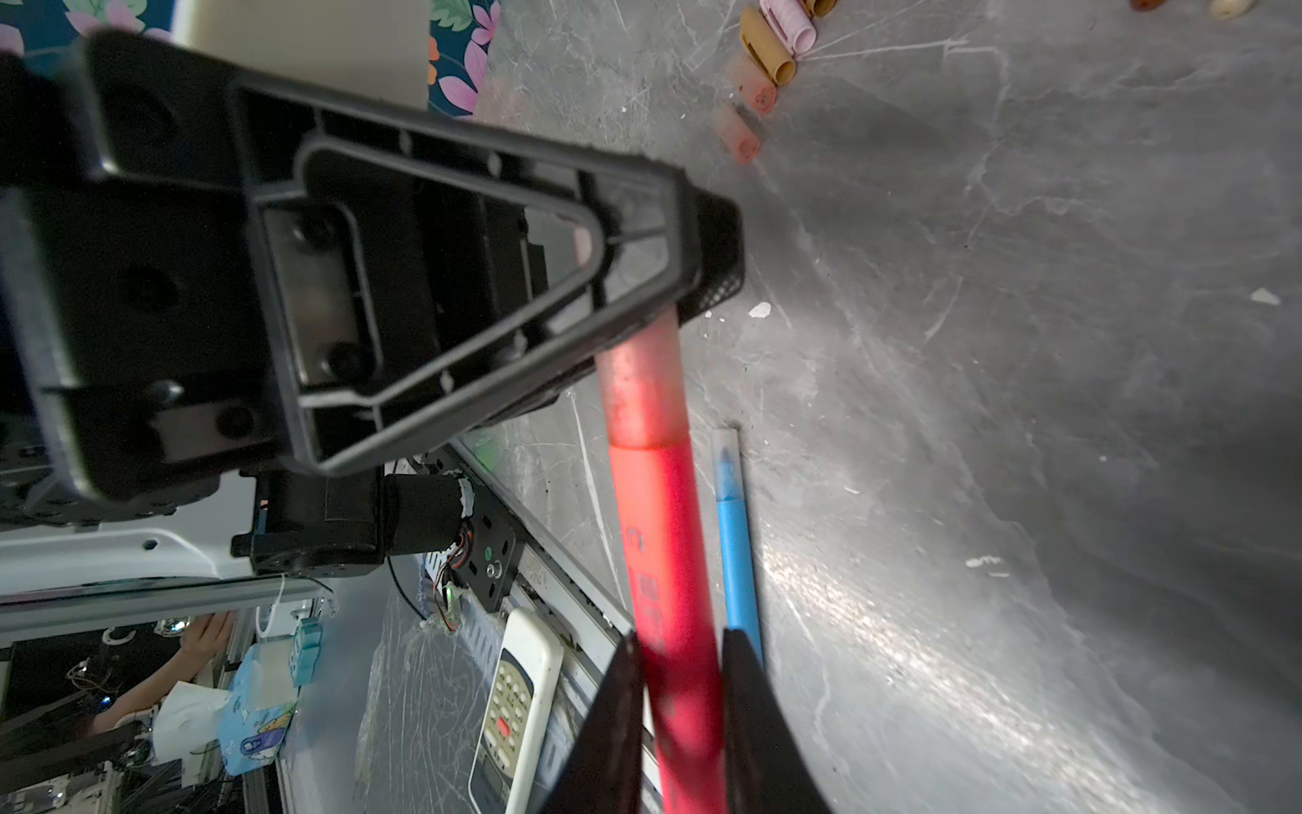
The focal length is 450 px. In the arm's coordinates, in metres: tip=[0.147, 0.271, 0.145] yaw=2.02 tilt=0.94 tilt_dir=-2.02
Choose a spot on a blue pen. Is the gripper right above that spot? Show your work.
Blue pen: at (730, 496)
Going straight down, the gripper lands at: (884, 572)
Offset right in the picture ≈ -0.070 m
Offset up in the picture ≈ 0.032 m
Picture right, in the arm's axes = (cos(yaw), sin(yaw)) = (cos(2.02), sin(2.02)) = (-0.434, 0.901)
Picture up, in the arm's axes = (-sin(yaw), cos(yaw)) = (-0.901, -0.434)
Move = offset right × picture right + offset up × picture up = -0.070 × (-0.434, 0.901) + 0.032 × (-0.901, -0.434) = (0.002, -0.077) m
Target = tip + move = (0.147, 0.271) + (0.002, -0.077) = (0.149, 0.194) m
Distance to move = √(0.002² + (-0.077)²) = 0.077 m
Lined up (within 0.02 m)? 0.077 ≥ 0.02, so no
